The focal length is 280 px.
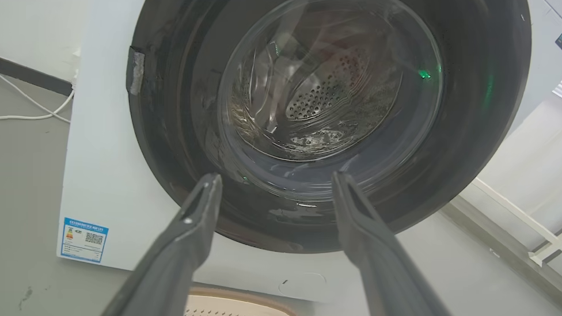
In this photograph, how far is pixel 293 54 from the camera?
38.7 cm

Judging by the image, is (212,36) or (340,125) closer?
(212,36)

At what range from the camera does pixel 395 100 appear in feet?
1.43

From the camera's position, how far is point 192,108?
354 millimetres

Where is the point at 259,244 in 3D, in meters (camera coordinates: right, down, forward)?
(-0.037, 0.150, 0.486)

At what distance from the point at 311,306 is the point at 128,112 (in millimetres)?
627

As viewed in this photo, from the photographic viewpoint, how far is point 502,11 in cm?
30.9

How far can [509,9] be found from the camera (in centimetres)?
30.8

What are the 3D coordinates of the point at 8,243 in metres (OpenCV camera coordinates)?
(-0.527, 0.165, 0.523)

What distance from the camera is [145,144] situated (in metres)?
0.36

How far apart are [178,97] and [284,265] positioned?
420mm

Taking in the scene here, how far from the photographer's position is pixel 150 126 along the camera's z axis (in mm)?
345

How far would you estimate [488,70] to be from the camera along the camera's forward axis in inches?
13.88

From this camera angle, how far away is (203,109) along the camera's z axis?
14.27 inches

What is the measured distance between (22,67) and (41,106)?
18.5cm

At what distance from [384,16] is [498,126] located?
0.739ft

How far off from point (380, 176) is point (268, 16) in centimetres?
30.1

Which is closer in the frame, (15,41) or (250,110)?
(250,110)

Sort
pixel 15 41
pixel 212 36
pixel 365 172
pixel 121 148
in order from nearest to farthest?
pixel 212 36
pixel 121 148
pixel 365 172
pixel 15 41

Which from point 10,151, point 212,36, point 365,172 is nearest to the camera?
point 212,36

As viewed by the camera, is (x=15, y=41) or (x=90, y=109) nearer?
(x=90, y=109)

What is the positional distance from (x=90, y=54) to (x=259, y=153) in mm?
254

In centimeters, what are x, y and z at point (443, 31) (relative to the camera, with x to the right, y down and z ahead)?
(19.5, -15.1, 33.3)
